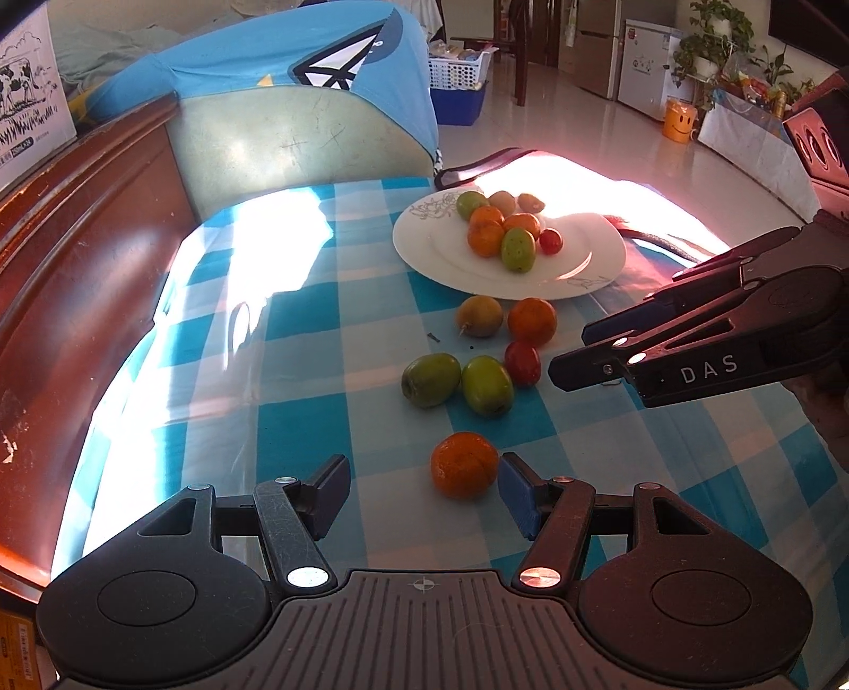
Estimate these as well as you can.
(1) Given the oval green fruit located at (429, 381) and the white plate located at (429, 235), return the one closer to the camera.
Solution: the oval green fruit
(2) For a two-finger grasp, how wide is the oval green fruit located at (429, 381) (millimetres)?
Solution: about 35 mm
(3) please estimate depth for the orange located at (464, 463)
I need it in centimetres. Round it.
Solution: about 18 cm
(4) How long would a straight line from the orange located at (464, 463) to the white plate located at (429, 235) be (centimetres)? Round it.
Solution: about 22 cm
